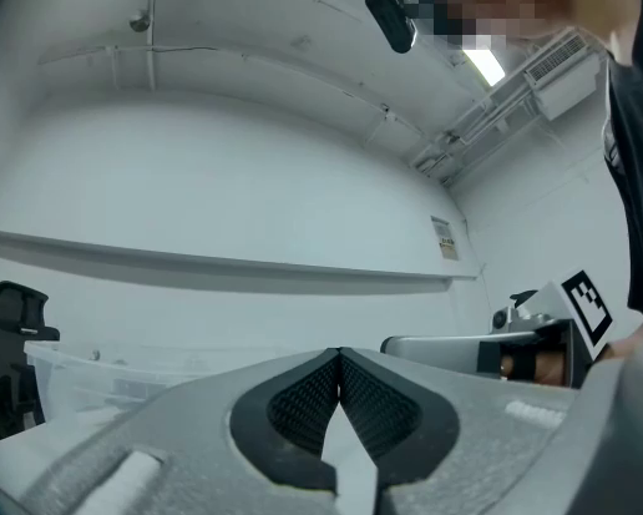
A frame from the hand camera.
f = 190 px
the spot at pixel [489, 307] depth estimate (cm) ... 189
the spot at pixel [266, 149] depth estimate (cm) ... 138
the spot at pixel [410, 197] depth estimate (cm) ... 196
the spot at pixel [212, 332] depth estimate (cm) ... 97
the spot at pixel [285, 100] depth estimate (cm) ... 156
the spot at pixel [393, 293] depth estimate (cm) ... 156
